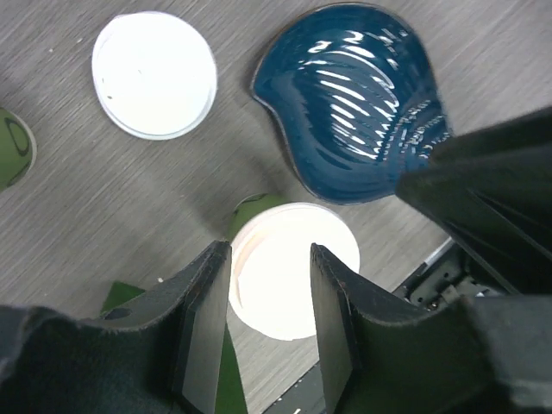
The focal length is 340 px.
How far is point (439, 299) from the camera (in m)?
0.381
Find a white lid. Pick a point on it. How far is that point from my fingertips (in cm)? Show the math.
Where the fingertips would meet: at (269, 250), depth ≈ 14.9 cm
White lid: at (153, 68), depth ≈ 24.3 cm
Ahead = object depth - fingertip depth = 24.3 - 14.9 = 9.4 cm
Right of the fingertips ≈ -8.5 cm
Down from the fingertips ≈ -12.0 cm
Distance = sqrt(ahead^2 + right^2 + down^2) = sqrt(9.4^2 + (-8.5)^2 + (-12.0)^2) = 17.5 cm
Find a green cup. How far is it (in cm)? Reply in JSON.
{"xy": [18, 146], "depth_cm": 22.6}
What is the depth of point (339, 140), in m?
0.308
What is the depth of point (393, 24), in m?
0.276
